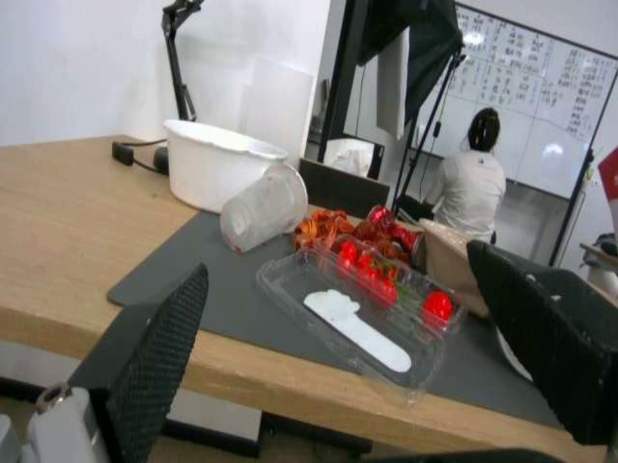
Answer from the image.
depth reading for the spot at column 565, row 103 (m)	2.479
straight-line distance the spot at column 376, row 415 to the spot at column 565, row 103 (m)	3.132
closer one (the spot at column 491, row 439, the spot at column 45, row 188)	spot at column 491, row 439
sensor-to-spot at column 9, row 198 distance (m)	0.357
